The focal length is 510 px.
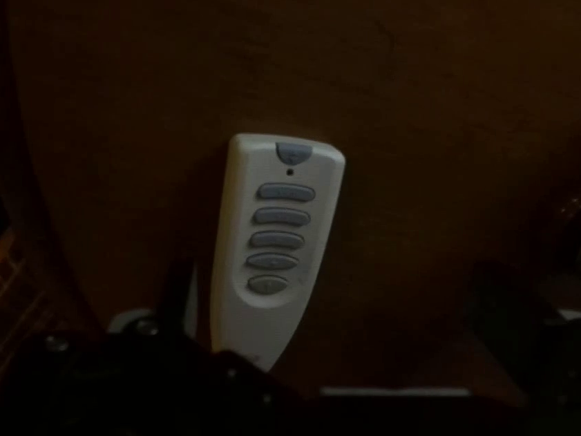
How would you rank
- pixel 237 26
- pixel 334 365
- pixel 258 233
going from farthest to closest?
1. pixel 334 365
2. pixel 258 233
3. pixel 237 26

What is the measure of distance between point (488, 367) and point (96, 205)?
10.45 inches

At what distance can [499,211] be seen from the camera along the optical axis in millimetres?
281

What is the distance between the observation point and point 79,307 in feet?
0.780

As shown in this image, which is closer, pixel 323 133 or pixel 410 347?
pixel 323 133

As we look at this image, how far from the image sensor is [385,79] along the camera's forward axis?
0.229 m

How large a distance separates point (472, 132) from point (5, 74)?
208mm

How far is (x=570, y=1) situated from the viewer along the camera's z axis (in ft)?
0.773

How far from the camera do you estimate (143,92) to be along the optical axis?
0.666ft

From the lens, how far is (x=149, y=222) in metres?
0.229

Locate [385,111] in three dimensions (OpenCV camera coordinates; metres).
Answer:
(0.042, -0.048, 0.236)

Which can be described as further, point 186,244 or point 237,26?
point 186,244

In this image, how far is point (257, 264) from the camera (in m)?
0.229

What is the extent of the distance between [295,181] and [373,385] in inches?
6.57

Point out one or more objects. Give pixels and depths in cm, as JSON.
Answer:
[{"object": "remote", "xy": [280, 245], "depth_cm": 22.9}]

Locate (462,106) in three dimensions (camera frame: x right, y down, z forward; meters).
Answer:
(0.078, -0.052, 0.245)

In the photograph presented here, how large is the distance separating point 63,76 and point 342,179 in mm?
132

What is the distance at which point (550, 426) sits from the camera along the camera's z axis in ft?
0.269
